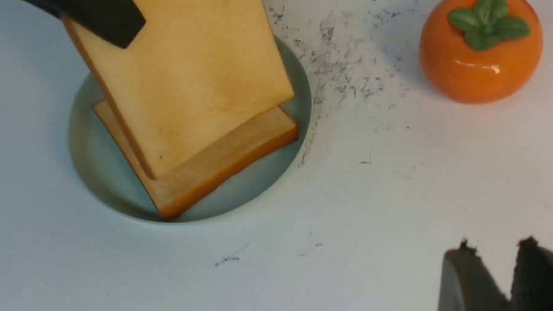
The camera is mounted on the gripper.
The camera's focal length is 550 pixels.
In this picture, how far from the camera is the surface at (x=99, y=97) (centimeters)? 45 cm from the camera.
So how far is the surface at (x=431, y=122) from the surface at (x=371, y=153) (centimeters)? Around 5 cm.
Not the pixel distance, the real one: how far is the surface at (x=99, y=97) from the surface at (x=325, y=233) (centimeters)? They're about 22 cm apart.
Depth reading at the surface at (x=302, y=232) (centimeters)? That's 38 cm.
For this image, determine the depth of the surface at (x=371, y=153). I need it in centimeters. Around 41 cm.
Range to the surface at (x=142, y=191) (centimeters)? 41 cm or so.
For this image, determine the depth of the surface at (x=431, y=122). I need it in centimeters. Maybe 42 cm.
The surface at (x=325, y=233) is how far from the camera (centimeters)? Its depth is about 38 cm.
